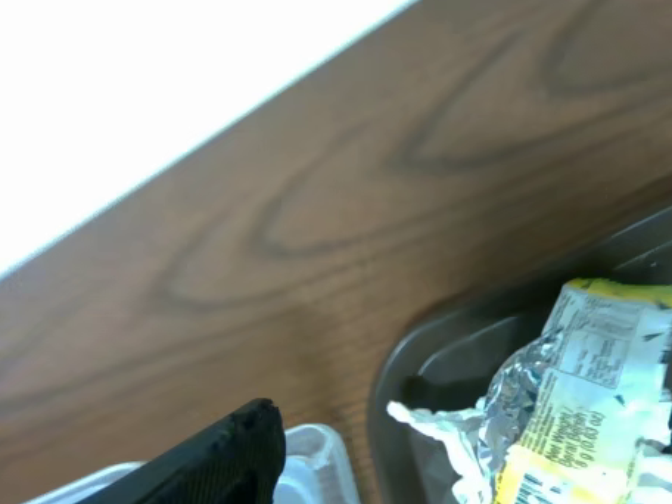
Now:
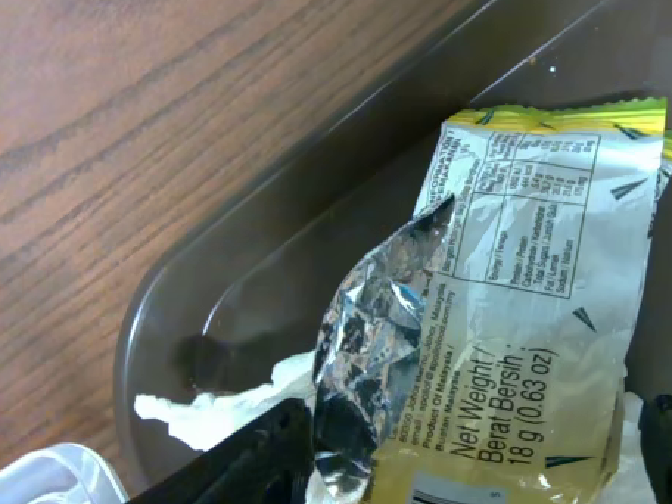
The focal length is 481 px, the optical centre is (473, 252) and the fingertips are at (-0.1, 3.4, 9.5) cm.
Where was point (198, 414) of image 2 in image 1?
[425, 418]
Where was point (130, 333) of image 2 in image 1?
[386, 364]
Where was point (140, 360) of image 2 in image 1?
[387, 381]
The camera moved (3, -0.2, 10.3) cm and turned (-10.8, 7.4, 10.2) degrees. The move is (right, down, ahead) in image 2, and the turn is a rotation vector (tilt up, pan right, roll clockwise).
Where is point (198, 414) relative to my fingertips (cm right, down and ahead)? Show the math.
In image 1: (425, 418)
Lens distortion: small
Corrected for the turn = (425, 418) rotated by (10.8, -7.4, -10.2) degrees = (387, 335)
Disparity in x = 387 - 198 = 189 px
Pixels from centre = 387 - 473 = -86 px
Depth = (focal length × move right - pixels from centre × move ahead) / disparity = (481 × 3 - (-86) × 10.3) / 189 = (1443 - (-885.8)) / 189 = 2328.8 / 189 = 12.3 cm
Right of the camera = (x - centre x) × depth / focal length = (198 - 473) × 12.3 / 481 = -7.0 cm
Down from the camera = (y - centre y) × depth / focal length = (414 - 252) × 12.3 / 481 = 4.1 cm
Offset = (right, down, depth) - fingertips = (-7.0, 4.1, 12.3) - (-0.1, 3.4, 9.5) = (-6.9, 0.7, 2.8) cm
Would closing now pinch that exact spot? no
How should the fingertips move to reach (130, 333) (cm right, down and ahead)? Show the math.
In image 1: (386, 364)
Lens distortion: small
Corrected for the turn = (386, 364) rotated by (10.8, -7.4, -10.2) degrees = (337, 293)
Disparity in x = 337 - 130 = 207 px
Pixels from centre = 337 - 473 = -136 px
Depth = (focal length × move right - pixels from centre × move ahead) / disparity = (481 × 3 - (-136) × 10.3) / 207 = (1443 - (-1400.8)) / 207 = 2843.8 / 207 = 13.7 cm
Right of the camera = (x - centre x) × depth / focal length = (130 - 473) × 13.7 / 481 = -9.8 cm
Down from the camera = (y - centre y) × depth / focal length = (333 - 252) × 13.7 / 481 = 2.3 cm
Offset = (right, down, depth) - fingertips = (-9.8, 2.3, 13.7) - (-0.1, 3.4, 9.5) = (-9.7, -1.1, 4.2) cm
Would closing now pinch that exact spot? no
